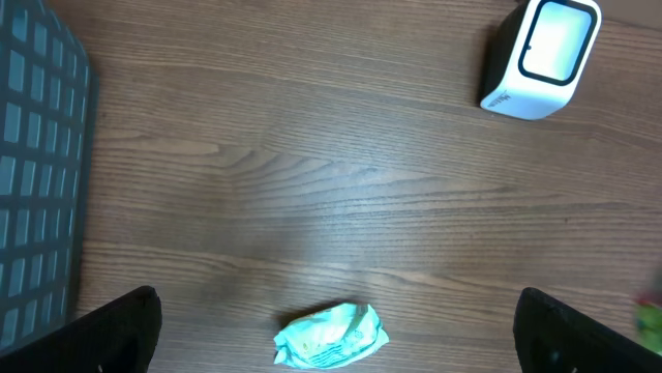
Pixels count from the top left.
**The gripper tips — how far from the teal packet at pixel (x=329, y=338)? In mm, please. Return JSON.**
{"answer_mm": 281}

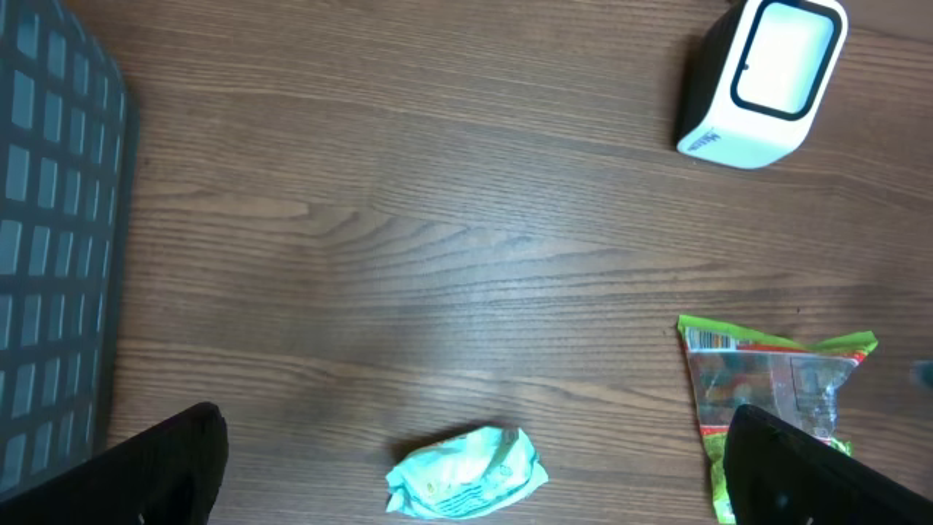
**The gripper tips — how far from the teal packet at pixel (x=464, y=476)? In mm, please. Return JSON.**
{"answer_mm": 281}

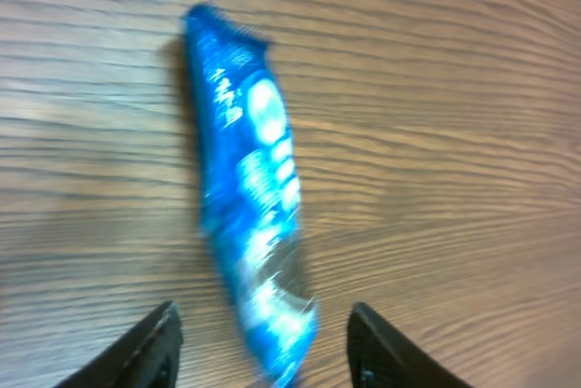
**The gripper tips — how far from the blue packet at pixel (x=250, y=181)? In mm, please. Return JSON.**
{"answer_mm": 79}

